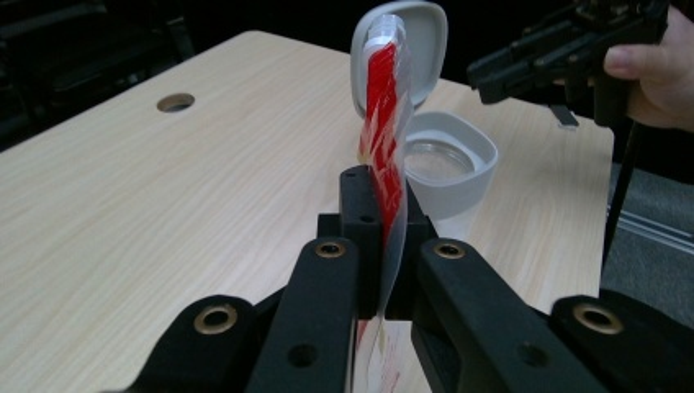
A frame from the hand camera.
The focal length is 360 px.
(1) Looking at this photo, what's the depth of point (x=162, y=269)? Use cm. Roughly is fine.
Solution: 30 cm
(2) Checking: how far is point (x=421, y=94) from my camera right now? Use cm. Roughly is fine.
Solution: 28 cm
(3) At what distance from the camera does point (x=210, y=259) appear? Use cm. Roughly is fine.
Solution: 30 cm
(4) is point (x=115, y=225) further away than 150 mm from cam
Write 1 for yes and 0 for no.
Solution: 1
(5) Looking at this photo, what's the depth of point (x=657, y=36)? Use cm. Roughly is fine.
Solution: 26 cm
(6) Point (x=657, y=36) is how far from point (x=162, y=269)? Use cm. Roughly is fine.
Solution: 42 cm
